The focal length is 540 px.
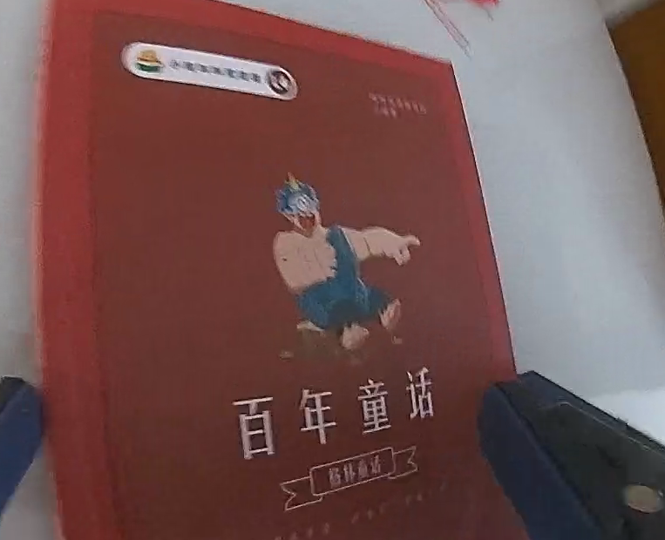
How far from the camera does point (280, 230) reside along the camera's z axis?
0.161 metres

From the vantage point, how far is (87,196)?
13.0 centimetres

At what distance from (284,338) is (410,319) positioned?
5.0cm

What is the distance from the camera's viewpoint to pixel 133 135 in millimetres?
141

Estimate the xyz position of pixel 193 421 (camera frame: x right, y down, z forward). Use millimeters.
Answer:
(-36, 40, 134)

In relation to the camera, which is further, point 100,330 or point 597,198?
point 597,198

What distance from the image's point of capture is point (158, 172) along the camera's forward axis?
142 millimetres

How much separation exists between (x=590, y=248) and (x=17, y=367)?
0.331 metres

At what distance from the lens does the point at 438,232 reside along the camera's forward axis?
202 mm

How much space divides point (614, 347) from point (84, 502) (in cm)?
33.3

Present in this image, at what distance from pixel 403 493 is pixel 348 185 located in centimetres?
10.5

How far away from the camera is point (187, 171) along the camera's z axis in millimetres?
148

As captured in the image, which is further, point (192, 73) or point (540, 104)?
point (540, 104)

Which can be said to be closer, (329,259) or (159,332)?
(159,332)

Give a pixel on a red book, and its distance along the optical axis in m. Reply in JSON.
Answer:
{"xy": [267, 347], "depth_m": 0.150}

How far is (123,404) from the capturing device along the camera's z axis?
124 millimetres

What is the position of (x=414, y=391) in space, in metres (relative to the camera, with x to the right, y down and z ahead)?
(0.028, 0.041, 0.178)

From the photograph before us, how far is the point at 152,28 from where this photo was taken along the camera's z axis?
151mm
